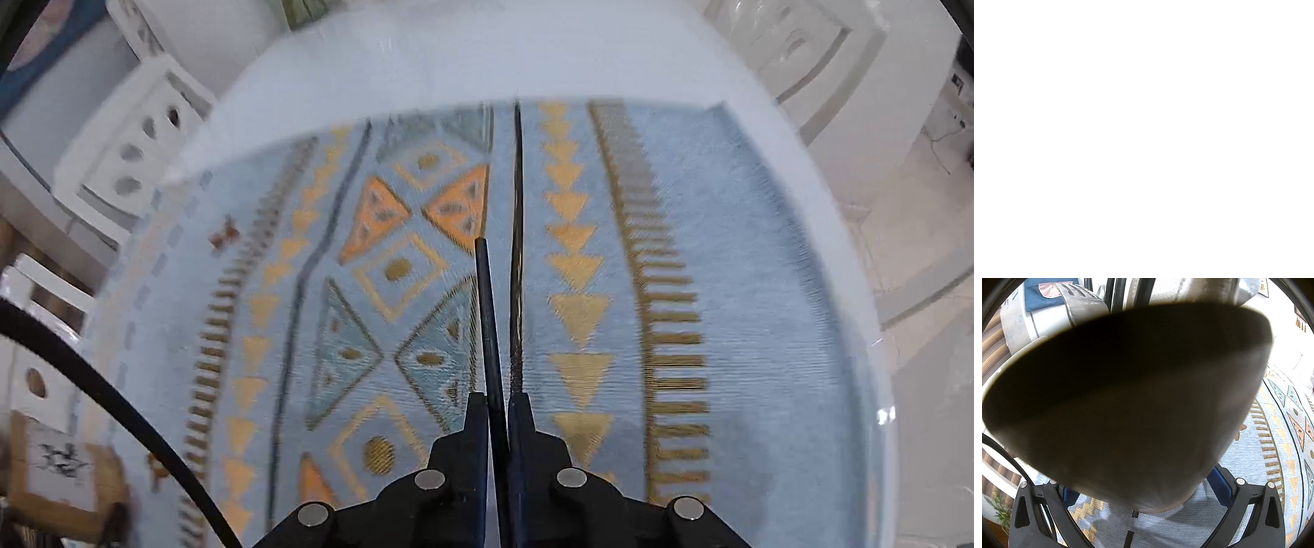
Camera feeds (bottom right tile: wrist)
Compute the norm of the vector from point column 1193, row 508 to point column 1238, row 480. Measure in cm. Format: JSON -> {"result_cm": 5.0}
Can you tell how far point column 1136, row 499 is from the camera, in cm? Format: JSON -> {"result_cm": 6.9}
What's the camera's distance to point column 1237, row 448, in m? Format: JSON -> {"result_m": 0.115}
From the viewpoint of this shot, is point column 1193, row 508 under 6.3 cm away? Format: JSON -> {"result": false}
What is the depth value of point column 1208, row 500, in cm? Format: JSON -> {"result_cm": 8.8}
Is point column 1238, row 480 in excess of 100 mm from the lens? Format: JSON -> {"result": false}
